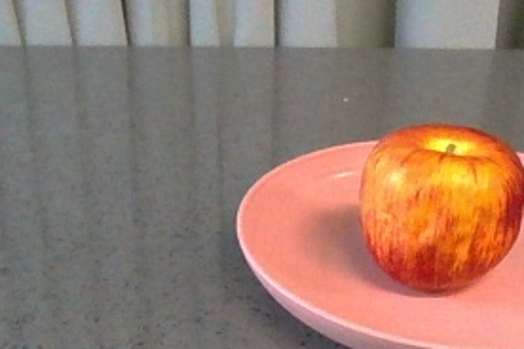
**What gripper opening do I need for the round red-and-yellow streaked apple at 445,184?
A. 0.123 m
B. 0.019 m
C. 0.066 m
D. 0.036 m**
C

